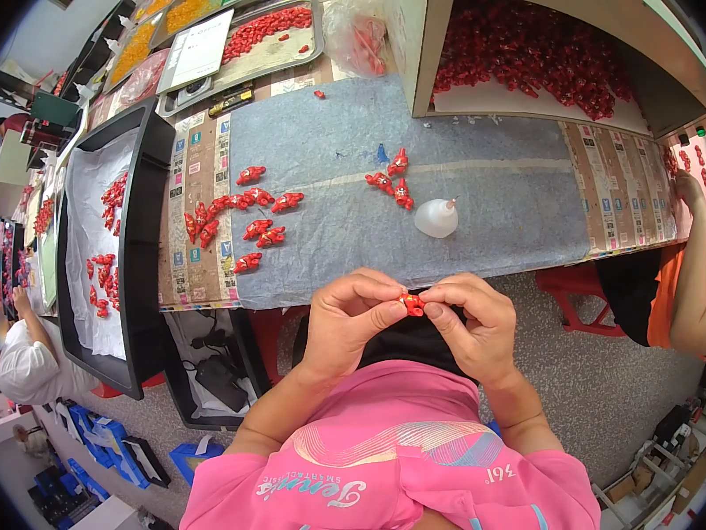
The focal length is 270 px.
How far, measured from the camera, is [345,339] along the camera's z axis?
0.24m

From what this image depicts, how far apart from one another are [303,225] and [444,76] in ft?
0.92

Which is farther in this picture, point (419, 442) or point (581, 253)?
point (581, 253)

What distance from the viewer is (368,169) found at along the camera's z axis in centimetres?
32.2

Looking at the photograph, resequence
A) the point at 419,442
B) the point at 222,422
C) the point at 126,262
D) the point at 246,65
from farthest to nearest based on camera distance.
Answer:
the point at 222,422
the point at 246,65
the point at 126,262
the point at 419,442

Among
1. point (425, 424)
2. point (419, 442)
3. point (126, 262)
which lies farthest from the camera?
point (126, 262)

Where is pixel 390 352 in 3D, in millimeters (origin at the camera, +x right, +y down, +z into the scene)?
(60, 140, 418)

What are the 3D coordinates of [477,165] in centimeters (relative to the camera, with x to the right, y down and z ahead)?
(15.9, -12.9, 30.6)

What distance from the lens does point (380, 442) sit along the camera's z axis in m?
0.22

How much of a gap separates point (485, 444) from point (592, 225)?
0.34m

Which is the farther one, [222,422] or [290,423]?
[222,422]

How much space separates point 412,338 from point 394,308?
20.2 cm

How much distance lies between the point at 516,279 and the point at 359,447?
1.00 m

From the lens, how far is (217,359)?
0.56 metres

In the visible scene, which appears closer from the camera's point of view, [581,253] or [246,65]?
[581,253]

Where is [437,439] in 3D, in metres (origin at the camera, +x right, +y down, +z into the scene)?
(0.084, 0.175, 0.222)

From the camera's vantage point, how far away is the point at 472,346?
0.21 m

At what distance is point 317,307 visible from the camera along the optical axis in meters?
0.26

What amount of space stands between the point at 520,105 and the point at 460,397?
0.45 metres

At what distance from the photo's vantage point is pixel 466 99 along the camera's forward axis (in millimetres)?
295

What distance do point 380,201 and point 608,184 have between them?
387 millimetres

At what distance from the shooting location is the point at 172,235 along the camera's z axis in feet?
1.16

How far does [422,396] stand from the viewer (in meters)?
0.34
